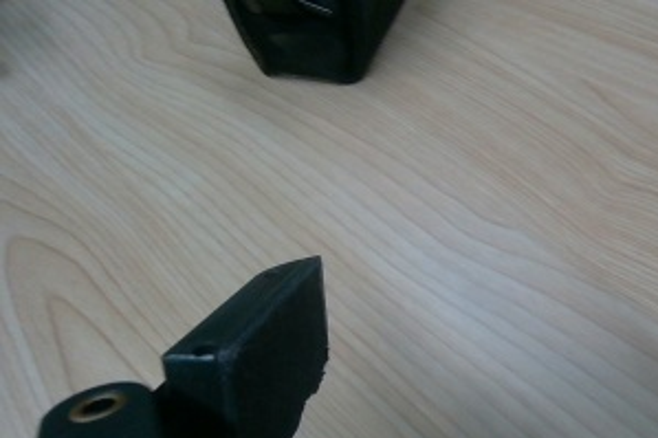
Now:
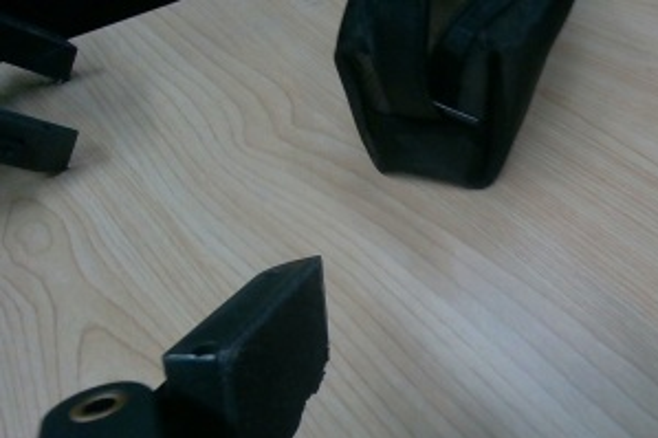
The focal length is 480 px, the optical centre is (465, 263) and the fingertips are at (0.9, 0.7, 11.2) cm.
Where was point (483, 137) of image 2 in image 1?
[343, 31]
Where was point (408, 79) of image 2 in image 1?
out of view
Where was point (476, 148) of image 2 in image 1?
[341, 45]
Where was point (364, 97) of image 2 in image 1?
[238, 2]
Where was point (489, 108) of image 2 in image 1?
[343, 2]
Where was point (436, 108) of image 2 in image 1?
[296, 4]
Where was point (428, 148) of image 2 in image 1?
[300, 48]
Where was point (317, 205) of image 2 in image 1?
[207, 102]
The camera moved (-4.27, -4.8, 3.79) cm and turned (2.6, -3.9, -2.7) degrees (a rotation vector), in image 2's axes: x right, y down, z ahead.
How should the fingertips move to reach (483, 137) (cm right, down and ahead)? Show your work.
Match in image 1: (343, 31)
Lens distortion: small
Corrected for the turn = (343, 31) rotated by (-2.6, 3.9, 2.7) degrees = (389, 56)
Parallax in x = 389 - 483 = -94 px
Pixels from centre = 389 - 465 = -76 px
Depth = (focal length * move right - pixels from centre * move ahead) / parallax = (480 * (-4.27) - (-76) * 3.79) / (-94) = (-2049.6 - (-288.04)) / (-94) = -1761.56 / (-94) = 18.7 cm
Right of the camera = (x - centre x) * depth / focal length = (483 - 465) * 18.7 / 480 = 0.7 cm
Down from the camera = (y - centre y) * depth / focal length = (137 - 263) * 18.7 / 480 = -4.9 cm
From the fingertips = (right, down, depth) - fingertips = (0.7, -4.9, 18.7) - (0.9, 0.7, 11.2) = (-0.2, -5.6, 7.5) cm
Between the fingers? no
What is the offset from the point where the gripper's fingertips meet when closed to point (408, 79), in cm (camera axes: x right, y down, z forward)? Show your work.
Match in image 1: out of view, so can't triangulate
Estimated depth: about 16.3 cm
Right of the camera = (x - centre x) * depth / focal length = (408 - 465) * 16.3 / 480 = -1.9 cm
Down from the camera = (y - centre y) * depth / focal length = (79 - 263) * 16.3 / 480 = -6.2 cm
From the fingertips = (right, down, depth) - fingertips = (-1.9, -6.2, 16.3) - (0.9, 0.7, 11.2) = (-2.8, -6.9, 5.1) cm
Between the fingers? no
